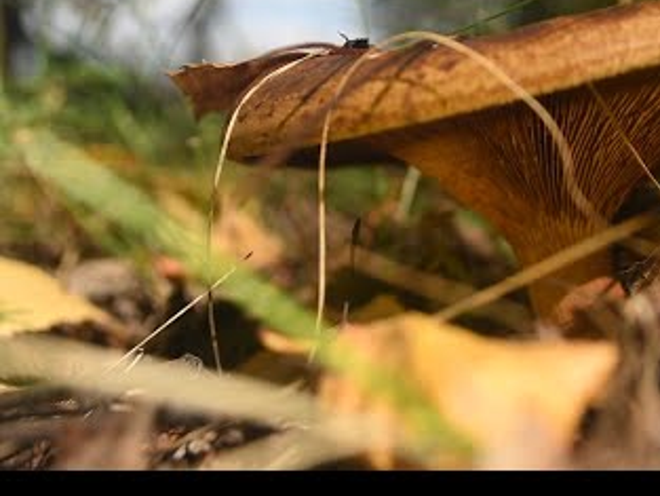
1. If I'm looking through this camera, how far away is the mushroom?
0.185 m
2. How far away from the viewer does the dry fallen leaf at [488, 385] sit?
0.146 m
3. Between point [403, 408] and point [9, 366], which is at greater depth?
point [9, 366]
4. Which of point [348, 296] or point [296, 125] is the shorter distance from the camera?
point [296, 125]
